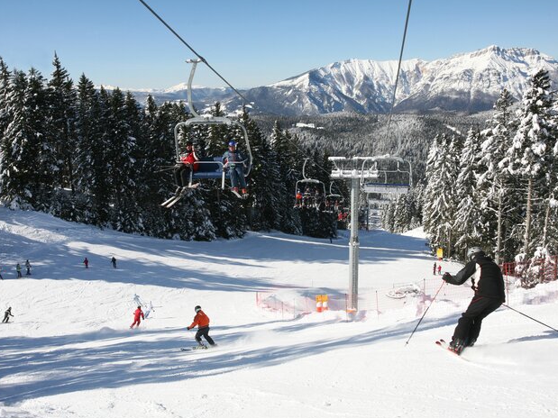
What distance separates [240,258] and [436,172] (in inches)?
982

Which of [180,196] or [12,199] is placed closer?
[180,196]

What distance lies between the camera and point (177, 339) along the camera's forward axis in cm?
1618

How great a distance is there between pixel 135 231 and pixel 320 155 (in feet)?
125

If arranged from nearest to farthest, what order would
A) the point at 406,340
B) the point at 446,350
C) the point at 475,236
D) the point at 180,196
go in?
1. the point at 446,350
2. the point at 406,340
3. the point at 180,196
4. the point at 475,236

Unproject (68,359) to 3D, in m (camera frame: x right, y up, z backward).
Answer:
(-6.69, -4.81, -13.32)

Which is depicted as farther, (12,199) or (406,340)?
(12,199)

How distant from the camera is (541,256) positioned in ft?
74.6

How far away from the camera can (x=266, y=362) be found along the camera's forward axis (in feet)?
31.5

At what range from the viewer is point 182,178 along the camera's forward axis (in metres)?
13.0

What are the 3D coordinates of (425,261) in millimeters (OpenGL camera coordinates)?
(15123, -5428, -42682)

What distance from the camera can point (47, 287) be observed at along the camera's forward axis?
2850 cm

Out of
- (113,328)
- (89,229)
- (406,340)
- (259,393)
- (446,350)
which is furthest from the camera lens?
(89,229)

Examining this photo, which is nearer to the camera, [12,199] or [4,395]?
[4,395]

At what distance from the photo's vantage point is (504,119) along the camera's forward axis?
28.5m

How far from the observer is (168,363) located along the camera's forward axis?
435 inches

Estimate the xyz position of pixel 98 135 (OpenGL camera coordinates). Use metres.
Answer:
(-19.20, 7.83, -44.48)

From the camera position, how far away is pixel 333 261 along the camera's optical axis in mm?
42140

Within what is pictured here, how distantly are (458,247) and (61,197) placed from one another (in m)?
42.0

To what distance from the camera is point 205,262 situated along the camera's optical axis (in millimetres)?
38372

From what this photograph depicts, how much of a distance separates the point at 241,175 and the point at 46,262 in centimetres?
2730

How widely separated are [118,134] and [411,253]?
117ft

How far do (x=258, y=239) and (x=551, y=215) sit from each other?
3166cm
